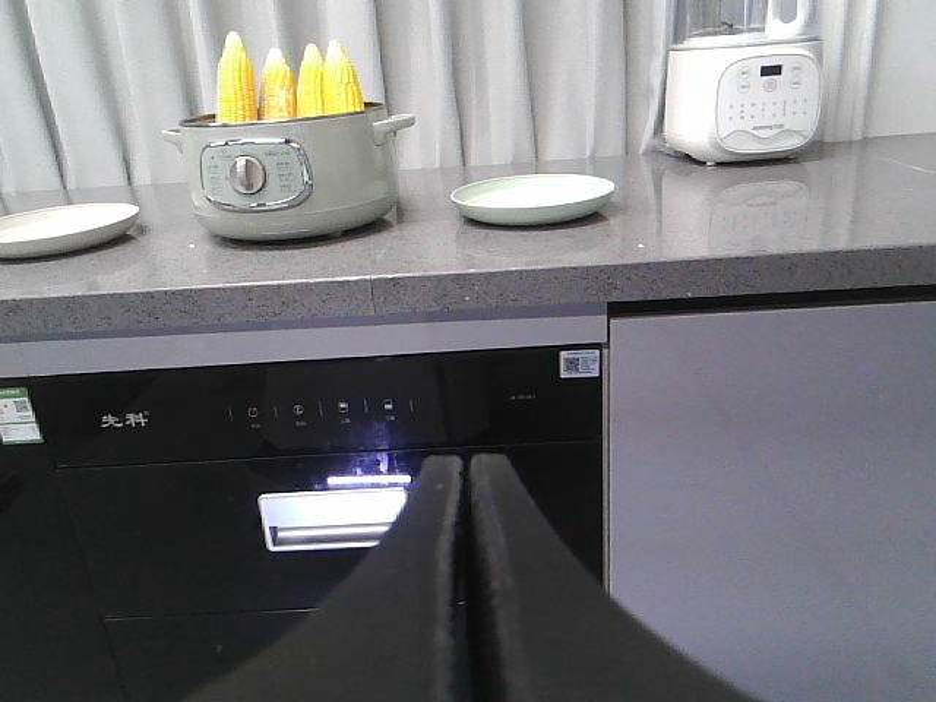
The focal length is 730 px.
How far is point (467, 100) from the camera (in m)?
1.263
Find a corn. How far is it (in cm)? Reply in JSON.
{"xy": [236, 69], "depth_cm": 88.4}
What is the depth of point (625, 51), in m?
1.220
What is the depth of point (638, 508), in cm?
79.8
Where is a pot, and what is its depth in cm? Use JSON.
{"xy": [307, 176], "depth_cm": 77.6}
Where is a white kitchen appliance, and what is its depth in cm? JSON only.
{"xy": [746, 57], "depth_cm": 101.3}
